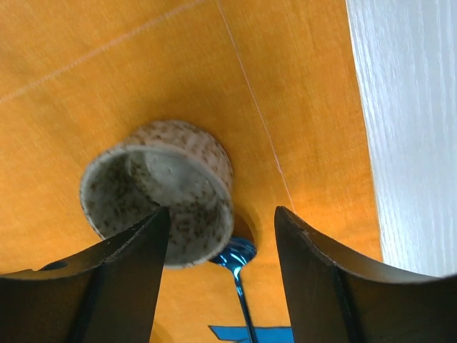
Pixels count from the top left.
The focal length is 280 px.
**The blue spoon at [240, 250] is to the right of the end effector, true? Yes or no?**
Yes.

